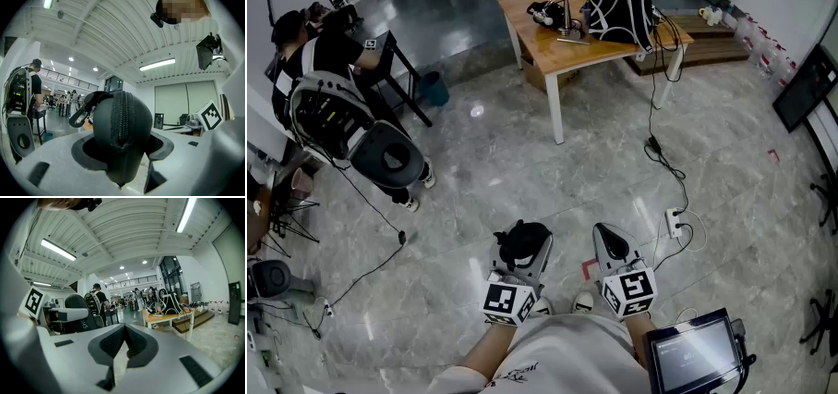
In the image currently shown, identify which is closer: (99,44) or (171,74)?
(99,44)

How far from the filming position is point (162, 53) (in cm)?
135.6

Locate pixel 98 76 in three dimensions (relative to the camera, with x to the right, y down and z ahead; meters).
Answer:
(-2.901, -2.644, 6.668)

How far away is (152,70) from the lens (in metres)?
2.419

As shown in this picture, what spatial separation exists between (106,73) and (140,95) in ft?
13.802

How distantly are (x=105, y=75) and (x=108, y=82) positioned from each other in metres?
0.865

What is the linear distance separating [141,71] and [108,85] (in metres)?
4.506

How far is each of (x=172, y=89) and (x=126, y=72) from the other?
8.874 ft

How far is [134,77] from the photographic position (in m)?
3.217

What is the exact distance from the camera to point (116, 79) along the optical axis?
18.474 ft

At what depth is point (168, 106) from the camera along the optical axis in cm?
274.7

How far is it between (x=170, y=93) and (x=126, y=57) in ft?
9.488

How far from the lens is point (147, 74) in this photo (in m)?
2.848

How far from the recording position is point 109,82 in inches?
249.95

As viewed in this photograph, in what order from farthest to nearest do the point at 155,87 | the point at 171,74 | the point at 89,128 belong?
1. the point at 155,87
2. the point at 171,74
3. the point at 89,128

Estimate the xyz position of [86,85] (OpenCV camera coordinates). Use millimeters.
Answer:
(-4078, -1401, 6039)

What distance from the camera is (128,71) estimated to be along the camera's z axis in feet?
9.022

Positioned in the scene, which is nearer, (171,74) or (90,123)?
(90,123)

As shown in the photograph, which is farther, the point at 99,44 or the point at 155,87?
the point at 155,87

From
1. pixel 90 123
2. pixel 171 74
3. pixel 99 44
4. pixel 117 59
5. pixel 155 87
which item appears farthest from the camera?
pixel 155 87

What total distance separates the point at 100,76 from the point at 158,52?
6.222 metres

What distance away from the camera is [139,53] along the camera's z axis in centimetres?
166.8

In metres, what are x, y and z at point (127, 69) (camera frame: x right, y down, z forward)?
(0.249, -1.326, 2.550)
